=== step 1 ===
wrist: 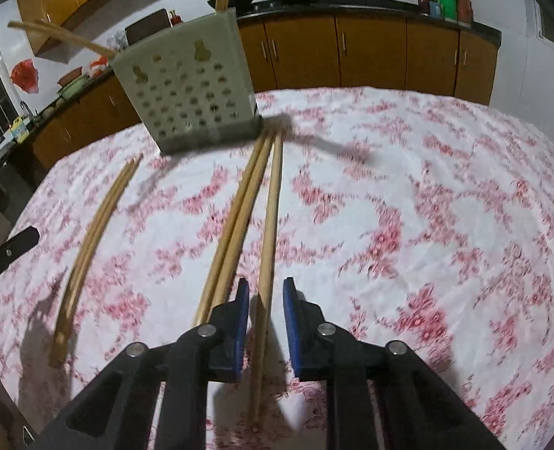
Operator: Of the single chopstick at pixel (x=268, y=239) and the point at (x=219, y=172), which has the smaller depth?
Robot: single chopstick at pixel (x=268, y=239)
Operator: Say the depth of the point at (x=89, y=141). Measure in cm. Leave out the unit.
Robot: 136.1
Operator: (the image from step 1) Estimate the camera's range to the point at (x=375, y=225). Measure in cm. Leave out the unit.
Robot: 15.4
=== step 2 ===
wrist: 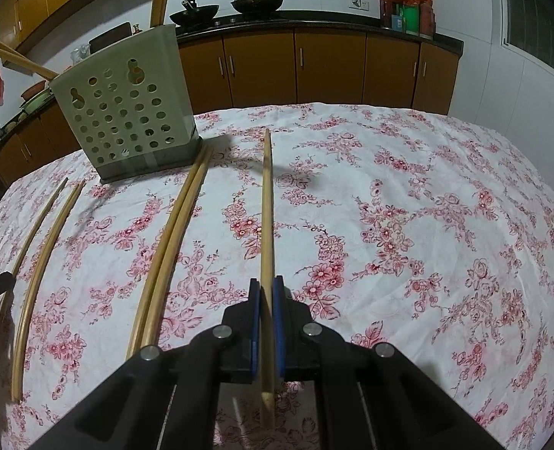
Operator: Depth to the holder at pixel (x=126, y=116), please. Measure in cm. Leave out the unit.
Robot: 16.9
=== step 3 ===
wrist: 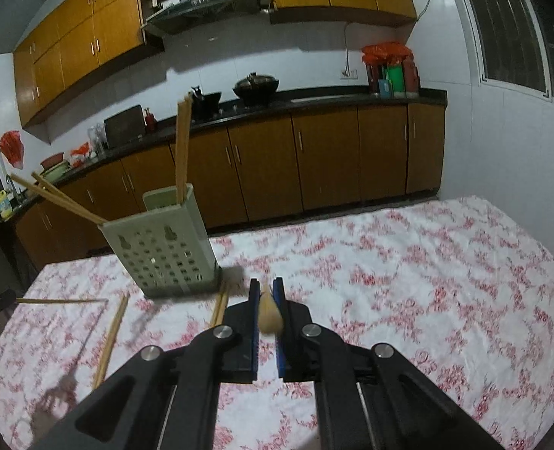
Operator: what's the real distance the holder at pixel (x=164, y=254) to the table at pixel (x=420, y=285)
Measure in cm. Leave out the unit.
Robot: 34.1
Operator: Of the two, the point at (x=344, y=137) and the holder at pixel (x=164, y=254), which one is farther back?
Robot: point at (x=344, y=137)
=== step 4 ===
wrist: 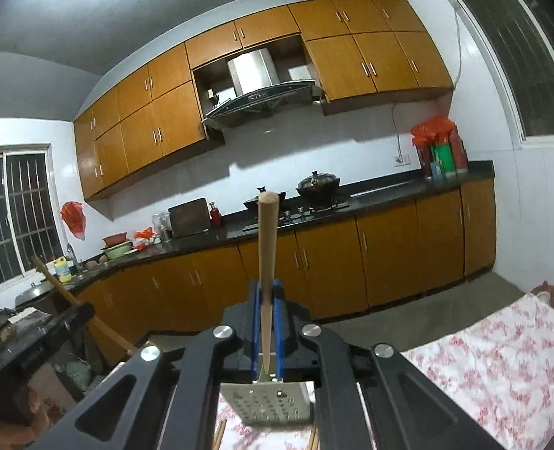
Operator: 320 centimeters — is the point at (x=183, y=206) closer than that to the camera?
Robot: Yep
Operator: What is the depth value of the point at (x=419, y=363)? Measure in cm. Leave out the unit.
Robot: 34.5
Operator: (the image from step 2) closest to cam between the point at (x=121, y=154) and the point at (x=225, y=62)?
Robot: point at (x=121, y=154)
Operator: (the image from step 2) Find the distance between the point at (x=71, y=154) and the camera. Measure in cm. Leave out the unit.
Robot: 30.3
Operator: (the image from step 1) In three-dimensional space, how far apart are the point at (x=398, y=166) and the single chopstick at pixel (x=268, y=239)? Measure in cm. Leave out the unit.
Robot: 13.5
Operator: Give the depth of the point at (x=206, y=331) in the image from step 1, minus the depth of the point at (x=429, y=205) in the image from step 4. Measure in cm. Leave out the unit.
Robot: -119.8
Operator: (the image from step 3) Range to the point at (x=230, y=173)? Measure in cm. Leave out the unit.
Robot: 142.1
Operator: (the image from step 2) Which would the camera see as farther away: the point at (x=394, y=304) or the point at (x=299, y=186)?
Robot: point at (x=299, y=186)
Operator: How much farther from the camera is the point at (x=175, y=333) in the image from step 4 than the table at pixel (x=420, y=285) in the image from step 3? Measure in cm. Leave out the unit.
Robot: 150.1
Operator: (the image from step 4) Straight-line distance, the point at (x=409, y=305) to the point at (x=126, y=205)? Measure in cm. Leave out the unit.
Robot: 286.1
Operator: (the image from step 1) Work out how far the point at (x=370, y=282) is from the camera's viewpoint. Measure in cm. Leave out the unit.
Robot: 13.0
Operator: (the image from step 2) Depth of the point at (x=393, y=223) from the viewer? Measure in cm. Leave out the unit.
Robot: 16.0
